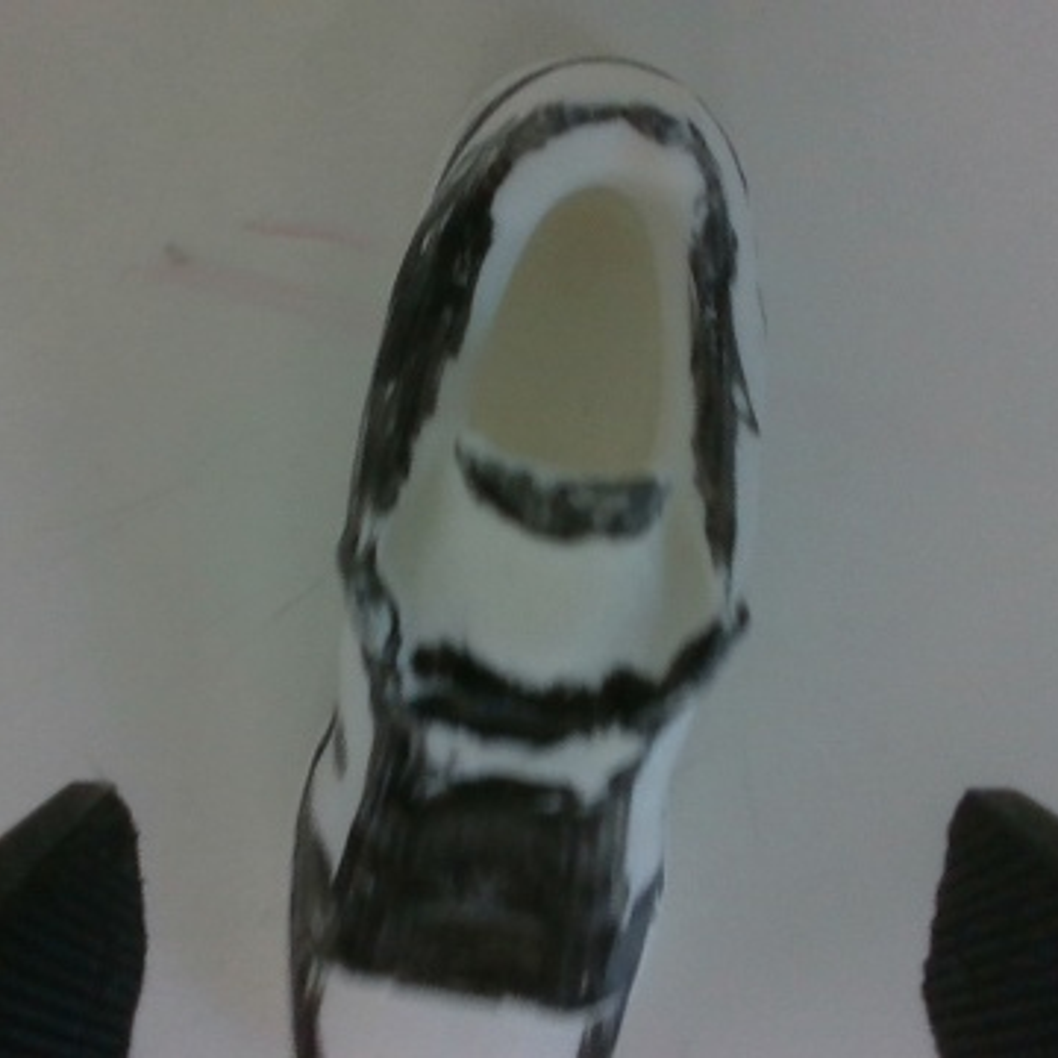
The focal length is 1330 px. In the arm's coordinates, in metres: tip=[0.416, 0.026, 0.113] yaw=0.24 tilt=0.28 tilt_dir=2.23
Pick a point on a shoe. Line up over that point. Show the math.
Shoe: pixel (533, 783)
Going straight down, the gripper lands at: (563, 738)
Error right in the image ≈ -0.005 m
Error up in the image ≈ -0.006 m
Image right, in the arm's axes = (cos(yaw), sin(yaw)) = (cos(0.24), sin(0.24)) = (0.971, 0.238)
Image up, in the arm's axes = (-sin(yaw), cos(yaw)) = (-0.238, 0.971)
Move = error right · image right + error up · image up = -0.005 · (0.971, 0.238) + (-0.006) · (-0.238, 0.971) = (-0.003, -0.007) m
Target = tip + move = (0.416, 0.026) + (-0.003, -0.007) = (0.413, 0.019) m
Length of the move = √((-0.003)² + (-0.007)²) = 0.008 m
Lined up before moving (within 0.02 m)? 0.008 < 0.02, so yes
